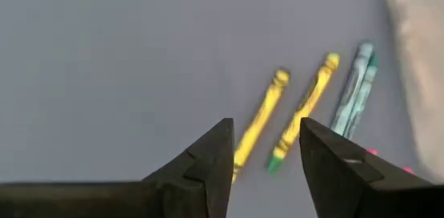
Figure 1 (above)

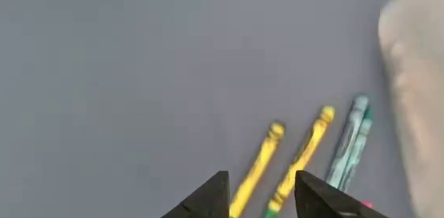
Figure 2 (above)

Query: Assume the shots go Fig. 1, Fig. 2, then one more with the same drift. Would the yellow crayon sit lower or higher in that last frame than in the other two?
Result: lower
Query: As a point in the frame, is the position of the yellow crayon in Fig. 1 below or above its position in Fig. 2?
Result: above
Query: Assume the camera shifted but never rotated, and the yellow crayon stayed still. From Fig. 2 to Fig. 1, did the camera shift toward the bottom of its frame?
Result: yes
